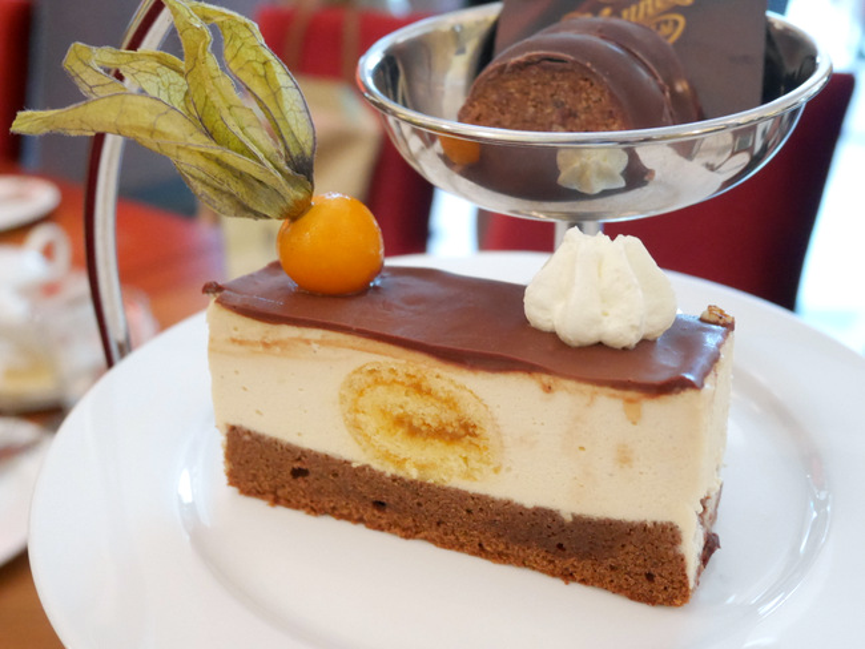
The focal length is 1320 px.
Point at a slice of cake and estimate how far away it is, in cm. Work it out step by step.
Position in the image: (475, 423)
Opposite edges: (212, 359), (719, 487)
Apparent size = sqrt((719 - 212)**2 + (487 - 359)**2) = 523 px
Physical size ~ 9.8 cm
Depth = focal length * physical size / apparent size = 1320 * 9.8 / 523 = 24.7 cm
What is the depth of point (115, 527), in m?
0.243
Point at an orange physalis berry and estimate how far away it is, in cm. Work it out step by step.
Position in the image: (332, 246)
Opposite edges: (280, 256), (381, 237)
Apparent size = sqrt((381 - 280)**2 + (256 - 237)**2) = 103 px
Physical size ~ 1.9 cm
Depth = focal length * physical size / apparent size = 1320 * 1.9 / 103 = 24.3 cm
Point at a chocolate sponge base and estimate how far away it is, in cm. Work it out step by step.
Position in the image: (465, 519)
Opposite edges: (225, 459), (684, 575)
Apparent size = sqrt((684 - 225)**2 + (575 - 459)**2) = 473 px
Physical size ~ 9.1 cm
Depth = focal length * physical size / apparent size = 1320 * 9.1 / 473 = 25.4 cm
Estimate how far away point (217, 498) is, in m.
0.263
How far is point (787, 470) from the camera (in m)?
0.258
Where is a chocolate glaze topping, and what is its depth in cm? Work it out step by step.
Position in the image: (477, 327)
Opposite edges: (209, 283), (712, 363)
Apparent size = sqrt((712 - 209)**2 + (363 - 283)**2) = 509 px
Physical size ~ 9.5 cm
Depth = focal length * physical size / apparent size = 1320 * 9.5 / 509 = 24.6 cm
